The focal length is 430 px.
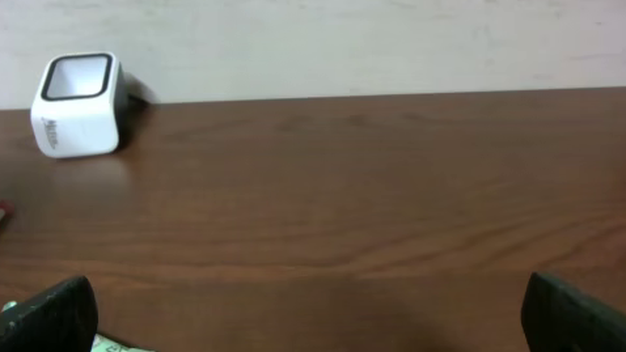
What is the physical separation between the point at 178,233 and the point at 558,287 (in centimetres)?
32.8

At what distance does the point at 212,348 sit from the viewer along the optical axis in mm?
276

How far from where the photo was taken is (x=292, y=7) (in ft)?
1.74

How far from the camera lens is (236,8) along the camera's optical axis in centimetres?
52.9

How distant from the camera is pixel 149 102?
0.59 metres

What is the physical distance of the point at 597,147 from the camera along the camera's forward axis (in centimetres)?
47.3

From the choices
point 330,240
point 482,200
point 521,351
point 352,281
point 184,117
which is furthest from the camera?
point 184,117

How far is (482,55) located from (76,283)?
1.948 ft

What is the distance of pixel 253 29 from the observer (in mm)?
544

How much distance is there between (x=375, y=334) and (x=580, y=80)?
1.718ft

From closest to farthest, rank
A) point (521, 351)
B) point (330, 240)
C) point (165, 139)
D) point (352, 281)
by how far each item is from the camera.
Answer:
point (521, 351), point (352, 281), point (330, 240), point (165, 139)

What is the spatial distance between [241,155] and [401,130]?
195mm

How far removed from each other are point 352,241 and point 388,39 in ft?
1.04

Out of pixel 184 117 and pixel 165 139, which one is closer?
pixel 165 139

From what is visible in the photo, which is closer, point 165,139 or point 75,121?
point 75,121

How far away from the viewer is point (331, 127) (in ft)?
1.73

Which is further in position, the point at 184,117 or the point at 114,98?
the point at 184,117

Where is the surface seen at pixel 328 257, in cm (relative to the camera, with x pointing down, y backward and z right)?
(6.5, -34.2, 1.2)

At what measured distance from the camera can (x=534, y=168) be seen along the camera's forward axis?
44.4 centimetres

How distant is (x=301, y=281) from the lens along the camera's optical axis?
32.2cm

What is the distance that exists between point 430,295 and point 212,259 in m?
0.17

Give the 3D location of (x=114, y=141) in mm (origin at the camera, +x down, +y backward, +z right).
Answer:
(-38, -470, -223)

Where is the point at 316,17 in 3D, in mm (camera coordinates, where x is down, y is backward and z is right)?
(-204, -539, 4)
